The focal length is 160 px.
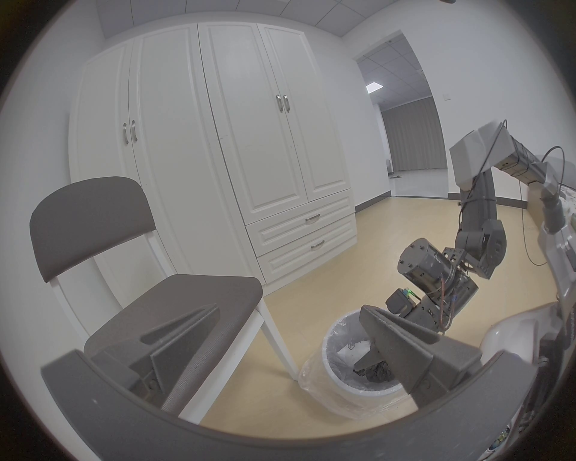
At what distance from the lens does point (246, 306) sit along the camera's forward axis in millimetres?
232

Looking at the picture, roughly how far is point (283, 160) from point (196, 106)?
1.715 feet

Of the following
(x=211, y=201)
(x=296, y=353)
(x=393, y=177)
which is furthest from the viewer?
(x=393, y=177)

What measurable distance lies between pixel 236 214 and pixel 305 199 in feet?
1.336

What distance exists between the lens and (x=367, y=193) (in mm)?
2010

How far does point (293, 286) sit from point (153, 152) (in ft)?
3.348

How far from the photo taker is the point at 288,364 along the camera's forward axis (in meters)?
0.355

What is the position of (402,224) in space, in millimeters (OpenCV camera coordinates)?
(1085, -62, 1262)

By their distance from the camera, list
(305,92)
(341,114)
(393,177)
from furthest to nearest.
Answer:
(393,177), (341,114), (305,92)

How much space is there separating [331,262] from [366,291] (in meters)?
0.379

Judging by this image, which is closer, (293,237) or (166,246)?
(166,246)

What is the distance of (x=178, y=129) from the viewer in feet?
1.750

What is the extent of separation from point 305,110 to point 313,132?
0.147 meters

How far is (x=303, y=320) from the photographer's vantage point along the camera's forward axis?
663 millimetres

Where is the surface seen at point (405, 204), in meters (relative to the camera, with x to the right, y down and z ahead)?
(1.571, -0.355, 1.749)

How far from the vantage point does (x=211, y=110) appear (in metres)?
0.581

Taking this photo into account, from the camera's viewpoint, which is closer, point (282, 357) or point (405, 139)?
point (282, 357)

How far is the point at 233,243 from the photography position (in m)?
0.753

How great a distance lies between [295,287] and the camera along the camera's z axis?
0.917 metres

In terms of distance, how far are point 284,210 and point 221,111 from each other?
0.610 meters

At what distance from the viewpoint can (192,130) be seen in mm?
566

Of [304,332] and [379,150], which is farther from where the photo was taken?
[379,150]

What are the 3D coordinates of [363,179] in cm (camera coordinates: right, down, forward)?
(102.9, -70.3, 193.2)
